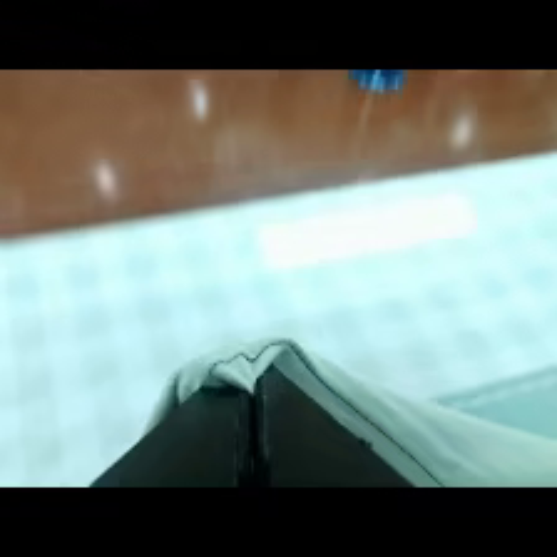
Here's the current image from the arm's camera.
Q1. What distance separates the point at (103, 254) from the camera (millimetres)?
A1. It's roughly 789 mm from the lens.

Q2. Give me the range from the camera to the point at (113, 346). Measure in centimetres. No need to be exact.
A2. The point at (113, 346) sits about 71 cm away.

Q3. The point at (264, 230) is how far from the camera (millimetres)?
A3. It's 840 mm away.

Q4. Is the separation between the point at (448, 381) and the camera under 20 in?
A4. no

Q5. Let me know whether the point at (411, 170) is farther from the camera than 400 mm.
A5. yes

